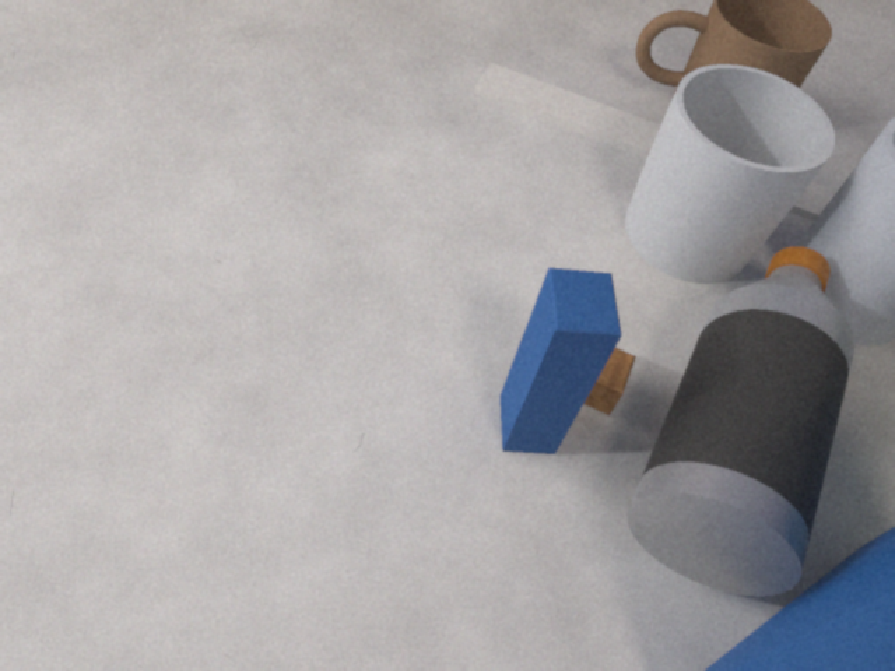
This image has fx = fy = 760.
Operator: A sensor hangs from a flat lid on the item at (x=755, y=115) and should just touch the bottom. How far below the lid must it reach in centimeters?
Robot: 8
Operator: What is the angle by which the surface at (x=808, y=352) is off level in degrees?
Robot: 9
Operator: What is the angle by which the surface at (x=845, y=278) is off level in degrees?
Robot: 90
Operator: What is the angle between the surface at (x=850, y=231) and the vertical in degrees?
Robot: 0
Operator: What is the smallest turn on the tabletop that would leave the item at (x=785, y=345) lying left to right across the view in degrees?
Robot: 62
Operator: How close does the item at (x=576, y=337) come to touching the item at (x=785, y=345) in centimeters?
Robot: 4
